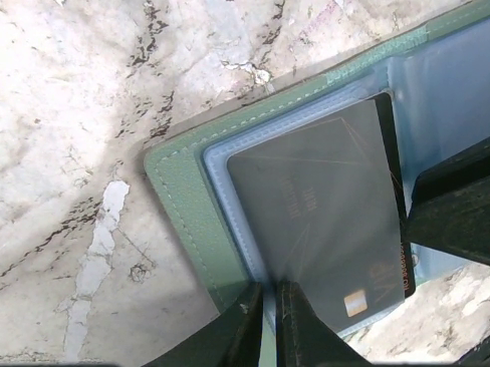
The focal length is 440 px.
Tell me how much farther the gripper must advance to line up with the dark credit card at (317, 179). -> That'd be 0.022 metres.
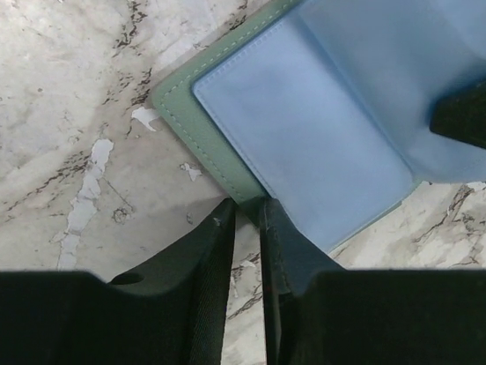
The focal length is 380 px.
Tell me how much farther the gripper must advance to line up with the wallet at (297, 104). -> That'd be 0.023 metres.
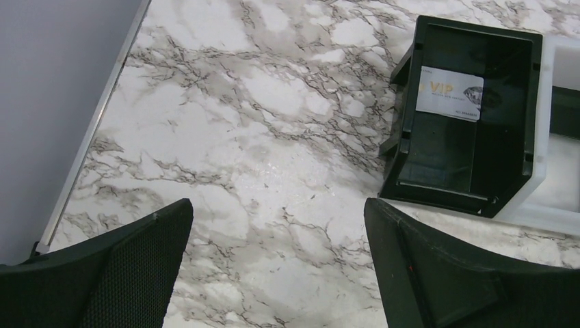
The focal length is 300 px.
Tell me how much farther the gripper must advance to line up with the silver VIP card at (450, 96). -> That'd be 0.206 metres.
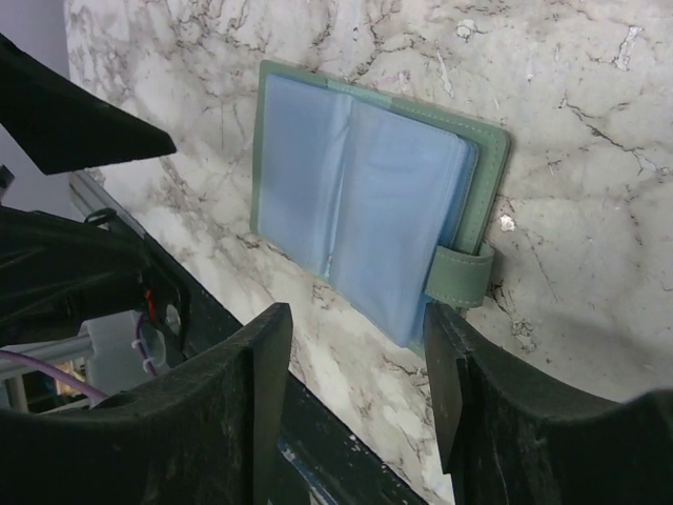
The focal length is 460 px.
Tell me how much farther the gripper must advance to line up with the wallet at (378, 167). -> That'd be 0.077 metres.
